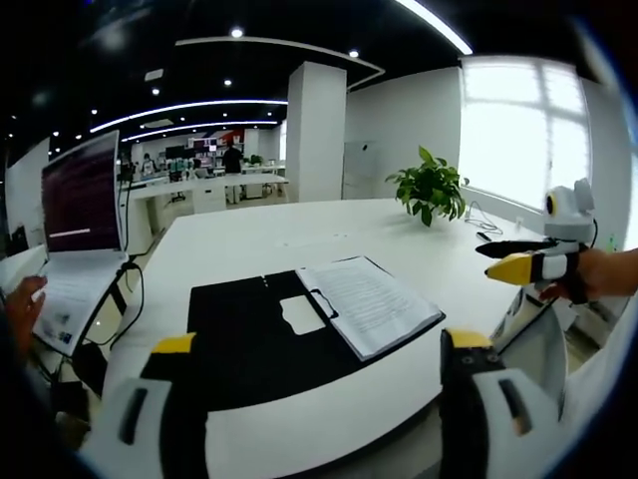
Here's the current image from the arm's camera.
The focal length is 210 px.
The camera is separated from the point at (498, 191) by 169 cm.
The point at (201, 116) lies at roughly 498 cm from the camera.
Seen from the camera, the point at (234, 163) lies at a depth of 416 cm.
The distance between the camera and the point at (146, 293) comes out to 38 cm.
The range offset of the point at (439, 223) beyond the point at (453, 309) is 65 cm.
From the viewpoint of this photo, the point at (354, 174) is 370 cm away.
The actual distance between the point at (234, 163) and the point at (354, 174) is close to 261 cm.
